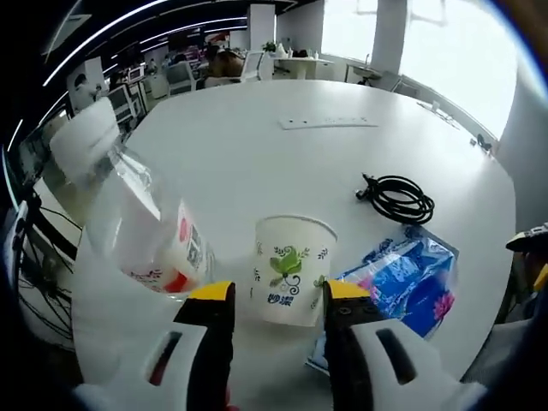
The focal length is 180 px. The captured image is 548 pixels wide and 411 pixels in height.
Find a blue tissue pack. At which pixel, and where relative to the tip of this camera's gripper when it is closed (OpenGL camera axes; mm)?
[402,287], offset (111, -22, 5)

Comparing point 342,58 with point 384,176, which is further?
point 342,58

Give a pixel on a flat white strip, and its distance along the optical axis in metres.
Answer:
(328,122), 0.404 metres

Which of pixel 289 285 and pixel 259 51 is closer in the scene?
pixel 289 285

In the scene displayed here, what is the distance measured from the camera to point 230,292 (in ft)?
0.313

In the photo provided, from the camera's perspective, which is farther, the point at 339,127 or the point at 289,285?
the point at 339,127

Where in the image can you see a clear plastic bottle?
(154, 231)

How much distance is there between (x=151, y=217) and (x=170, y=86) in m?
2.821

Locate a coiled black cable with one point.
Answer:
[398,199]

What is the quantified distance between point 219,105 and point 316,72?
306.3cm

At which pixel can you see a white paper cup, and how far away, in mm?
(288, 270), 115 mm

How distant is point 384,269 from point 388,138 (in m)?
0.373

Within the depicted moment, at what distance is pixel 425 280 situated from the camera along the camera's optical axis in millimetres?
119

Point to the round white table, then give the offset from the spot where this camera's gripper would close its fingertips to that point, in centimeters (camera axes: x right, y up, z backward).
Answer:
(257, 163), offset (-3.4, 11.7, -16.2)

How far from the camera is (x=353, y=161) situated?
30.0 cm

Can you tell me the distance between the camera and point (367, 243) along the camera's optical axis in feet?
0.634

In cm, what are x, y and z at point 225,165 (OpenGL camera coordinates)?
(-8.8, 6.3, -28.2)

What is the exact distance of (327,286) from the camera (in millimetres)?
98

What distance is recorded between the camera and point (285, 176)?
265mm

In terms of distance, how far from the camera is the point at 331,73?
2.651 meters

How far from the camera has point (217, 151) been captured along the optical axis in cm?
31.2

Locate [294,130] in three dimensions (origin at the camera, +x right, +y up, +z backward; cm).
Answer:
(3.3, 15.8, -36.6)

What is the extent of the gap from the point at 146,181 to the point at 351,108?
24.28 inches
